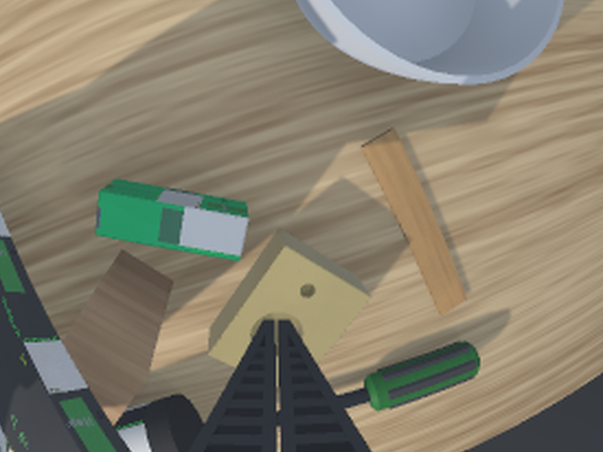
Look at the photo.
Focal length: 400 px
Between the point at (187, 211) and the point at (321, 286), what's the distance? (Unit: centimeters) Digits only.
7
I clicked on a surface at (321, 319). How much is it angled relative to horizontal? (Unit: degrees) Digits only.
0
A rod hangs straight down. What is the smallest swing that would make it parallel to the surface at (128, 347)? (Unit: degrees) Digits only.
0
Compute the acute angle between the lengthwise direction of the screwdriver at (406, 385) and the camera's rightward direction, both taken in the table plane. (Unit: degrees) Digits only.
12
